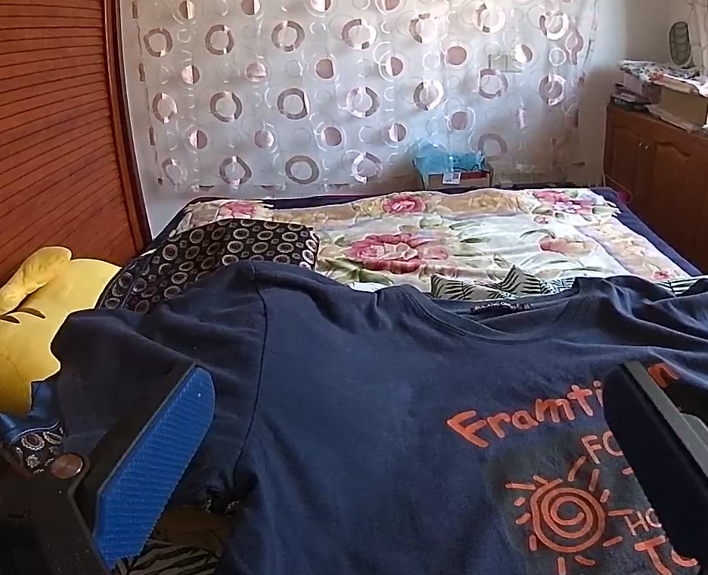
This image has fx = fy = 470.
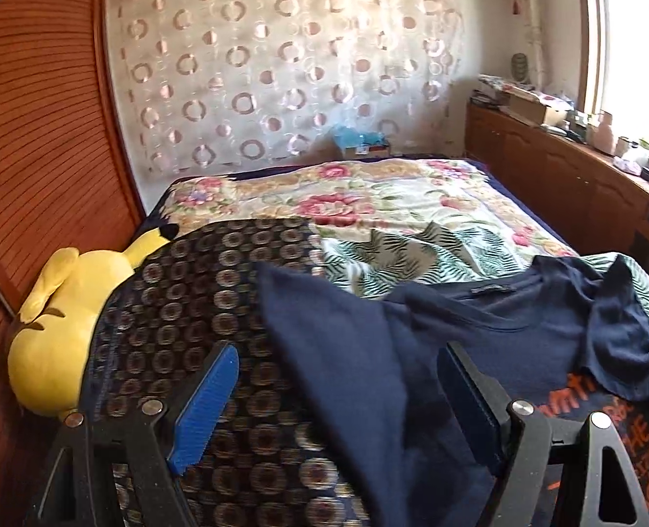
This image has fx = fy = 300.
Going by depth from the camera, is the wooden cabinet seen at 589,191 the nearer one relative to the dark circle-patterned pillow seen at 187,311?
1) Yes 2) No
2

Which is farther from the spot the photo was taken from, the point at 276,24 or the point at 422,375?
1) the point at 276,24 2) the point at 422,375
1

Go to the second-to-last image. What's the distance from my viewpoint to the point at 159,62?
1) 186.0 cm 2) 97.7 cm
1

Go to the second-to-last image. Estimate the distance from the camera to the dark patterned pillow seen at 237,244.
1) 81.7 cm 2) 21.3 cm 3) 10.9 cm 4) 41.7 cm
4

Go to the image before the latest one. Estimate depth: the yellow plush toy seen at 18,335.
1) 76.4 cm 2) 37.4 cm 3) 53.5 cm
3

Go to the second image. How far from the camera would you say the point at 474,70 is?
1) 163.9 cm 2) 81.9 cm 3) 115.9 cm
1

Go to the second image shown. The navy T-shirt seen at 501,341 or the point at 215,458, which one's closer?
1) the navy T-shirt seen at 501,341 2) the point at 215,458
2

